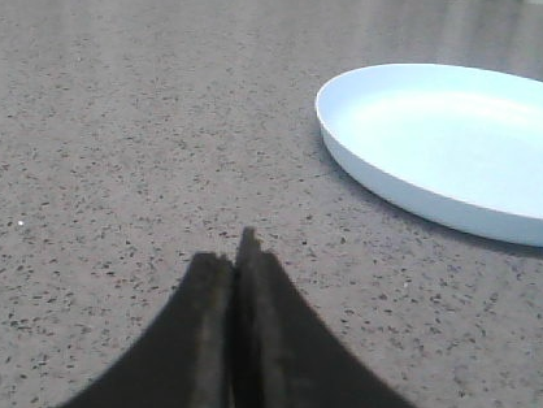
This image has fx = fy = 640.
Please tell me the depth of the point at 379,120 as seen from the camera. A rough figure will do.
38 centimetres
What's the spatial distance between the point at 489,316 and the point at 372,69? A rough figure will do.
20 centimetres
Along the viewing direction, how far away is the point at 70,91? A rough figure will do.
37 centimetres
